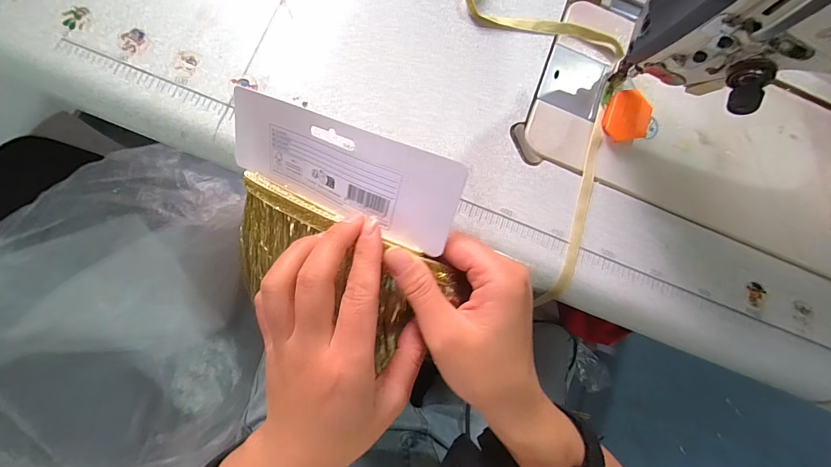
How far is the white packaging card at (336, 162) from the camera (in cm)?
22.0
